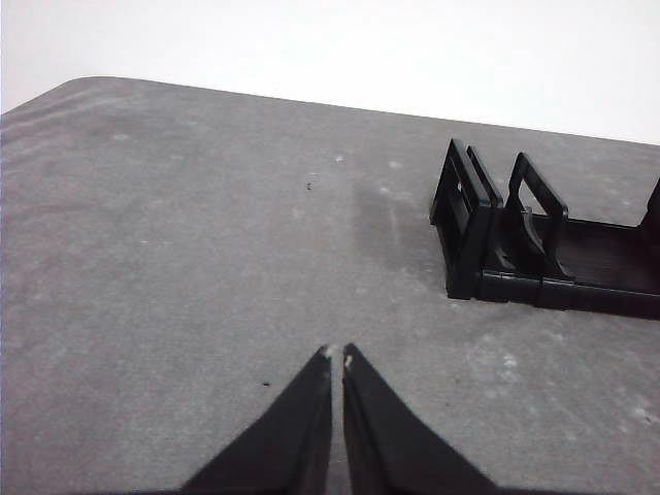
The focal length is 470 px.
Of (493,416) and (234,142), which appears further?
(234,142)

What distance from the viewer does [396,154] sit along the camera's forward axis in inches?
22.34

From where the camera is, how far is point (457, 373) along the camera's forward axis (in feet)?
0.916

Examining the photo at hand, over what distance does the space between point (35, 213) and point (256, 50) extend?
1.365 ft

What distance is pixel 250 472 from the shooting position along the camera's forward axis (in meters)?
0.071

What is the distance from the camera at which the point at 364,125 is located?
64.4cm

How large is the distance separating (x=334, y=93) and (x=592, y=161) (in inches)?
14.58

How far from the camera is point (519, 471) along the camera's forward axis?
230mm

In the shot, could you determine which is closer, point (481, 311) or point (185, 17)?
point (481, 311)

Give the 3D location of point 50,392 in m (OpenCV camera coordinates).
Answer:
(-0.144, 0.072, 0.235)

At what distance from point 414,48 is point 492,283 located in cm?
44.8

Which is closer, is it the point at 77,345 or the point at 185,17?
the point at 77,345

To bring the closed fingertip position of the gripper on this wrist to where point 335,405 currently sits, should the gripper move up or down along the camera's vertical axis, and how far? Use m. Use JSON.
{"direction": "down", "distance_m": 0.054}

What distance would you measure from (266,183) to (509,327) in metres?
0.262

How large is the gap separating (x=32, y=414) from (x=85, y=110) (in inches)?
17.61

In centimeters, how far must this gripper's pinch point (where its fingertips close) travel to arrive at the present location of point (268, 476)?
5.5

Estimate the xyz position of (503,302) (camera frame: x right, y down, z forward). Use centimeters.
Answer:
(12.1, 4.0, 34.3)

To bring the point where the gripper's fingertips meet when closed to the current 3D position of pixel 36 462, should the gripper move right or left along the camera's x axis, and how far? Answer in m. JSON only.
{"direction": "left", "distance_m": 0.133}

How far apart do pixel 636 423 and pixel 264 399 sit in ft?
0.686

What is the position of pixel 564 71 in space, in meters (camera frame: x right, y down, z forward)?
(0.324, -0.253, 0.672)

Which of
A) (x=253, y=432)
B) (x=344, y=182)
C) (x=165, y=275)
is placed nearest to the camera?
(x=253, y=432)

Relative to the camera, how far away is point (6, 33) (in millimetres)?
668

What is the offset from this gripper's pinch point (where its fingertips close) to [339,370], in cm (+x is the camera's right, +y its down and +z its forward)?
(0.0, 4.1, 14.6)

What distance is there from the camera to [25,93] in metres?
0.713

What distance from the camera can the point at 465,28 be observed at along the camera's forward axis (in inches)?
25.45

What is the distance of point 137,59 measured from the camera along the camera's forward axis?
68.5cm

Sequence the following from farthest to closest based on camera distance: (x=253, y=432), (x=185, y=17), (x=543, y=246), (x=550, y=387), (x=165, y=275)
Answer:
(x=185, y=17), (x=543, y=246), (x=165, y=275), (x=550, y=387), (x=253, y=432)
